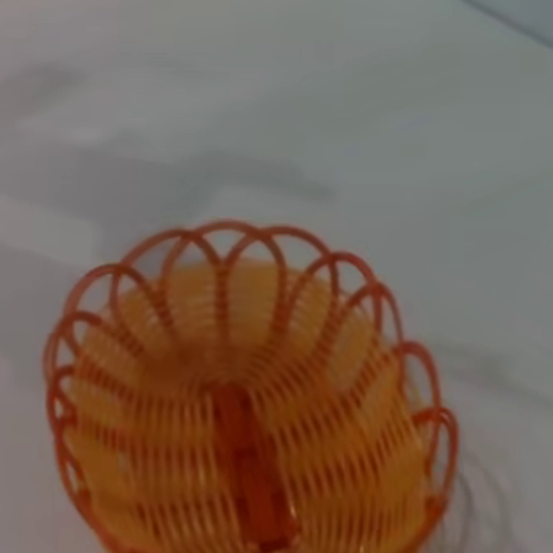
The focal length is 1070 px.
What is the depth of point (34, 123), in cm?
61.0
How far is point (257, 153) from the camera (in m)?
0.575
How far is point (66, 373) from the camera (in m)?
0.357
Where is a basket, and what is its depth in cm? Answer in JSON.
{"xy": [247, 408], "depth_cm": 38.7}
